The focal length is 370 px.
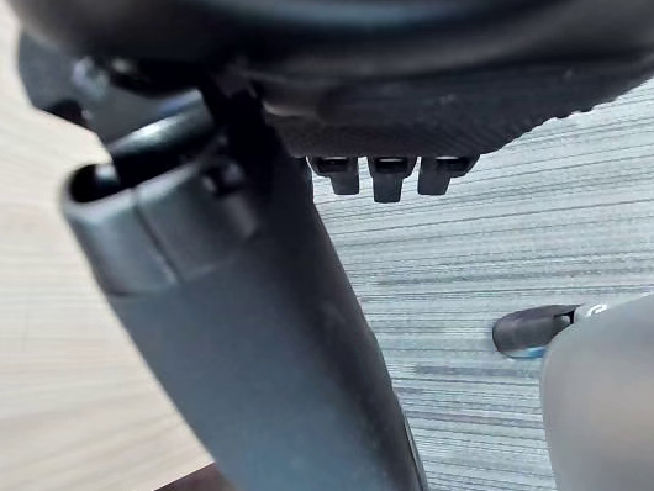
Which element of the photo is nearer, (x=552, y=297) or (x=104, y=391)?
(x=104, y=391)

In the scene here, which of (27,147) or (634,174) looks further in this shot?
(634,174)

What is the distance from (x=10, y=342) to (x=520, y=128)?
362mm

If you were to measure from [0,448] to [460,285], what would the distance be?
554 mm

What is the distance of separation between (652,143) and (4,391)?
2.551 feet

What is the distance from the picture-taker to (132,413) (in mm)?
375

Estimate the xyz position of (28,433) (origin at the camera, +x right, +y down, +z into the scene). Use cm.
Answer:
(-22.6, 14.3, 29.9)

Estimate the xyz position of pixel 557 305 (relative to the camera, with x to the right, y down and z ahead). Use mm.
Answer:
(339, 88, 520)

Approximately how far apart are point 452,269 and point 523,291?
0.372ft

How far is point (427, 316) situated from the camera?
60.6 centimetres

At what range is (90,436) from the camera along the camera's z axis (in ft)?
1.113

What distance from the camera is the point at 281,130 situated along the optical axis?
0.067 metres

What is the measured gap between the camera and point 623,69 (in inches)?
1.97

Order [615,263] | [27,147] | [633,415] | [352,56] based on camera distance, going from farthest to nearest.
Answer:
[615,263]
[27,147]
[633,415]
[352,56]

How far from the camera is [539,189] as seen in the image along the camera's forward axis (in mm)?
561

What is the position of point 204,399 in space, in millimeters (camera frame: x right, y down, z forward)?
(-20, 25, 62)

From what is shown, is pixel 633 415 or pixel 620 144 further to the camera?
pixel 620 144

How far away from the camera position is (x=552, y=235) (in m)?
0.542

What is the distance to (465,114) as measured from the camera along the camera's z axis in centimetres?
6.2

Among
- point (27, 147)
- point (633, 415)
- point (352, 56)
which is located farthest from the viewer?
point (27, 147)

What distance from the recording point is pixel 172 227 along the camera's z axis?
0.165 ft

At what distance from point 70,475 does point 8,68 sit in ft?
1.063

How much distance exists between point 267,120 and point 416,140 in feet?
0.097
